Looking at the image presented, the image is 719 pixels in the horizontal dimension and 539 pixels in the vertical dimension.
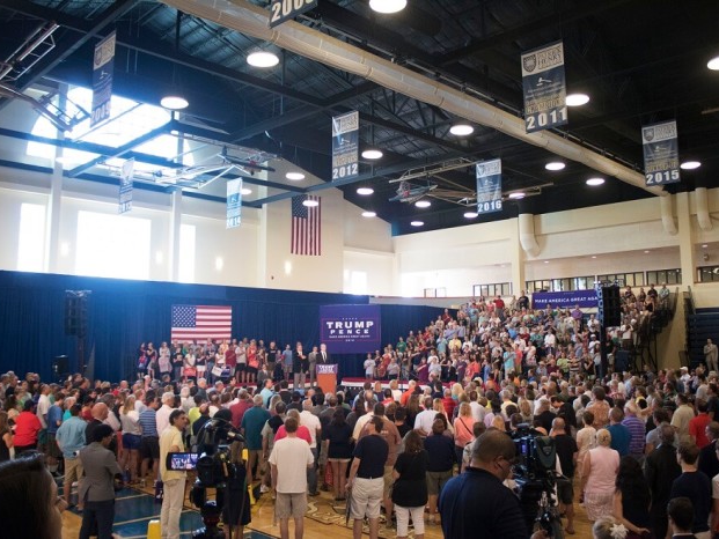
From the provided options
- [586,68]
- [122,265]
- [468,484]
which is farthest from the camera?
[122,265]

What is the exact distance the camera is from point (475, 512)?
2732mm

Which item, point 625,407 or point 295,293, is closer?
point 625,407

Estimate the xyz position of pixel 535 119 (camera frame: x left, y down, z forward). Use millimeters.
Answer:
(-3040, -2589, 10213)

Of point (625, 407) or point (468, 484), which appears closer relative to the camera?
point (468, 484)

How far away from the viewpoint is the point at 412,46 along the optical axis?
11754 millimetres

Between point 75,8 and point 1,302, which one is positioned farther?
point 1,302

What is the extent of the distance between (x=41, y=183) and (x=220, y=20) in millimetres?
13882

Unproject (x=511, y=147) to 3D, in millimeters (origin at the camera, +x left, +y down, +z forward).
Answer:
(-5503, -4431, 21470)

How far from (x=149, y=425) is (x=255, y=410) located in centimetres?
202

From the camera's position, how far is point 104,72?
33.6 ft

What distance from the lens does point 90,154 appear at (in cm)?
2109

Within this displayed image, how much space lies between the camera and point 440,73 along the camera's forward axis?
1268 cm

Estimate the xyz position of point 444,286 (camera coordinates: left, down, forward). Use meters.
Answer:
(-4.66, 0.93, 32.72)

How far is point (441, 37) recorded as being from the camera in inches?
567

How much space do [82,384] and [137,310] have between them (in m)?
9.89

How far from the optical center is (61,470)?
10.6 metres

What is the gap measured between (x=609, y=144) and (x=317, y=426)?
15.4 meters

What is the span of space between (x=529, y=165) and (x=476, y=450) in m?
21.8

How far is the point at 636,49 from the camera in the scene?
14604mm

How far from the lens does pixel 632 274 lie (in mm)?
26317

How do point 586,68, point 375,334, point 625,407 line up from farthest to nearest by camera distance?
point 375,334 → point 586,68 → point 625,407

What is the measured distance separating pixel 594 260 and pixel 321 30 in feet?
65.8
